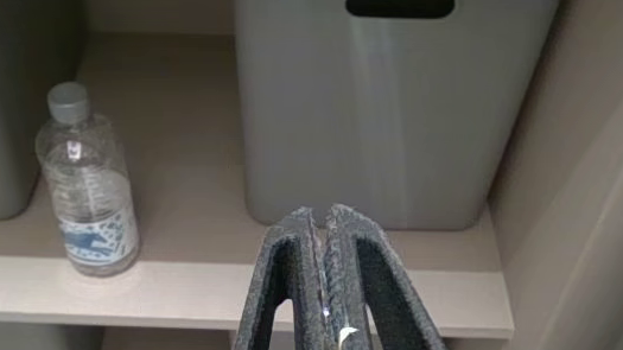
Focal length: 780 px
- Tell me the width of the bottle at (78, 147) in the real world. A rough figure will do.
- 0.07 meters.
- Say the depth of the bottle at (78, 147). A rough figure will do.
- 0.64 meters.
